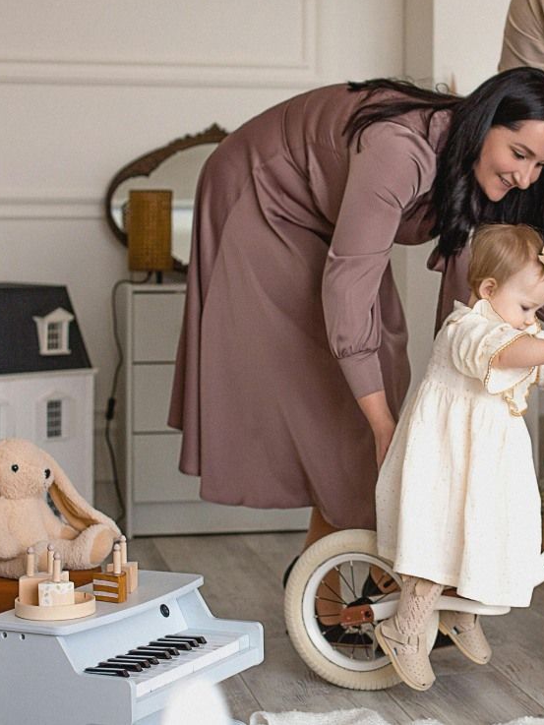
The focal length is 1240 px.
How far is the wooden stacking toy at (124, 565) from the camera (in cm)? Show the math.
Edge pixels: (122, 535), (126, 595)
True span ≈ 9.1 cm
Span in the image = √((126 - 122)² + (595 - 535)²) = 60 px
Distance from the camera = focal length × true span / span in the image = 1240 × 9.1 / 60 = 188.1 cm
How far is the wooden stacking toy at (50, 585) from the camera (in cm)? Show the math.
Edge pixels: (14, 601), (96, 601)
True span ≈ 11.5 cm
Span in the image = 96 - 14 = 82 px
Distance from the camera = focal length × true span / span in the image = 1240 × 11.5 / 82 = 173.9 cm
